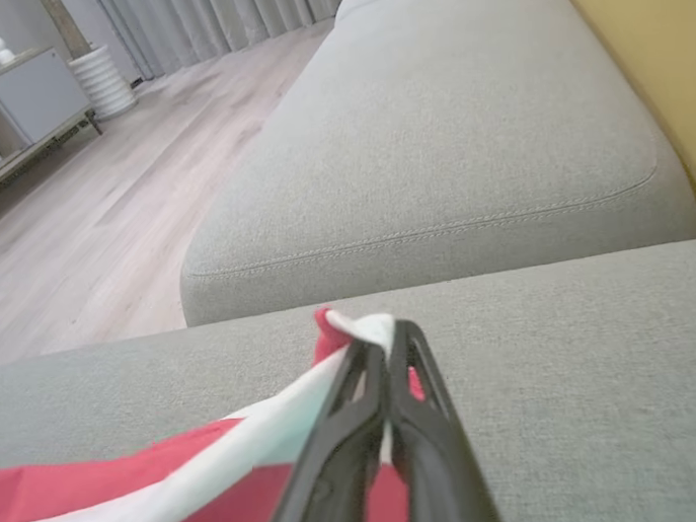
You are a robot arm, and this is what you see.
From where the picture was taken, the spot at pixel x=437, y=317 is about 0.3 meters away.
Straight-line distance, the spot at pixel x=29, y=65 to the spot at pixel x=126, y=72: 1.2 meters.
The spot at pixel x=625, y=276 appears at a camera distance of 0.3 meters.
